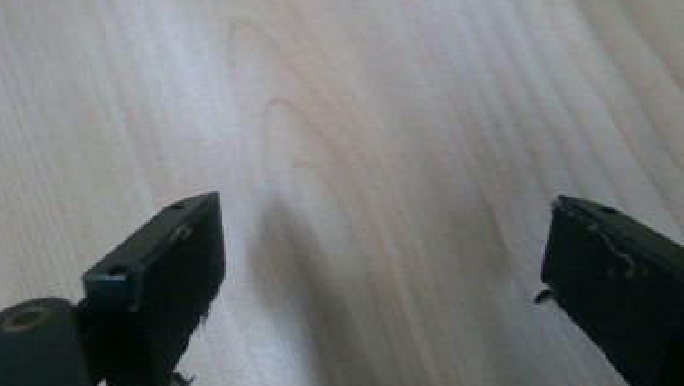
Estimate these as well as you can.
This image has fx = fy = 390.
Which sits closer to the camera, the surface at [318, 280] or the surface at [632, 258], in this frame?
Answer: the surface at [632, 258]
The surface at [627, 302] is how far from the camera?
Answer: 2.7 inches
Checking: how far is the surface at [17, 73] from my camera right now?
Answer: 5.1 inches
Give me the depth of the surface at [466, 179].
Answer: 4.7 inches
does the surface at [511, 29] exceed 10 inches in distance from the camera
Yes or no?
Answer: no
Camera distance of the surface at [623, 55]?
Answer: 4.7 inches
